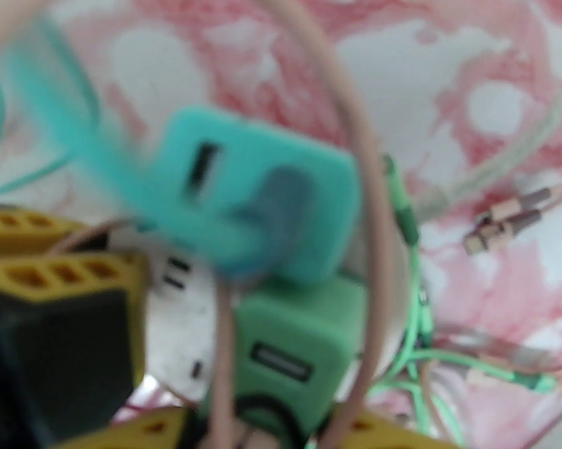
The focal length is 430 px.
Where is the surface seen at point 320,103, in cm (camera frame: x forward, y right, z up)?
(15.5, 1.5, 4.6)

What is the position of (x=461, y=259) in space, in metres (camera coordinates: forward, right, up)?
(0.165, 0.077, -0.014)

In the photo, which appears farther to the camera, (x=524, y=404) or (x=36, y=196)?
(x=524, y=404)

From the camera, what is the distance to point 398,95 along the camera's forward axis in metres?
0.15

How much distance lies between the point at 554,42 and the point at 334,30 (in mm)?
112

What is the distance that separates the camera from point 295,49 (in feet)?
0.50

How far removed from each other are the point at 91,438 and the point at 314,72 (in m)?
0.14

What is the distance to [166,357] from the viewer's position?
0.12 m

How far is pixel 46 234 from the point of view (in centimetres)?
11.4

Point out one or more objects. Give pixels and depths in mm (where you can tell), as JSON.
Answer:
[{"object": "teal plug", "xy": [280, 194]}, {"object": "green plug", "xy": [293, 346], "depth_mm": 74}]

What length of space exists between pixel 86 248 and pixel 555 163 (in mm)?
196

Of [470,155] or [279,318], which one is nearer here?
[279,318]

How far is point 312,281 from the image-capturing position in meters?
0.08

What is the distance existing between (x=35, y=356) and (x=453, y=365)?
0.554 feet

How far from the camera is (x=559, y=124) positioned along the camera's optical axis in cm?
15.7

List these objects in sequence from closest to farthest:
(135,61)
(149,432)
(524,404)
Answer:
1. (149,432)
2. (135,61)
3. (524,404)

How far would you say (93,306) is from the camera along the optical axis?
0.268 ft

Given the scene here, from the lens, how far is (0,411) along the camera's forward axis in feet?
0.22
